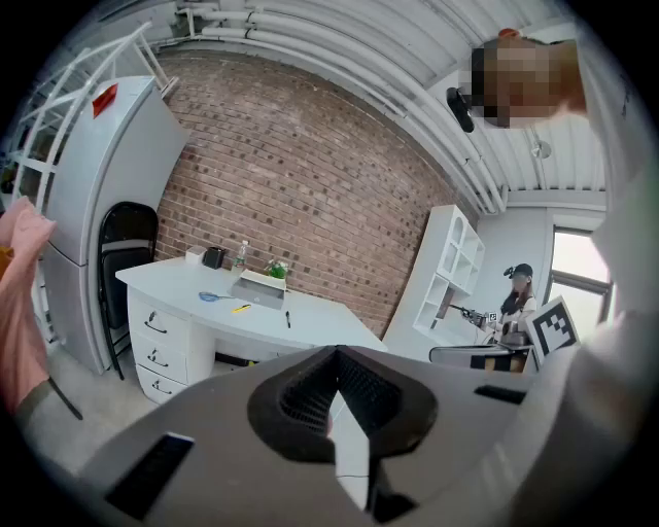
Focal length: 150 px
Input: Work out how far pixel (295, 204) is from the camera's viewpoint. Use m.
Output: 1.009
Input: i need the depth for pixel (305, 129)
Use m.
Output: 0.930
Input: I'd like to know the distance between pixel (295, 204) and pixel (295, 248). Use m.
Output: 0.305
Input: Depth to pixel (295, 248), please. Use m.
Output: 1.058
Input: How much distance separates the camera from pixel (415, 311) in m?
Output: 1.181
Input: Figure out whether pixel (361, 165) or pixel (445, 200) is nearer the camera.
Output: pixel (361, 165)
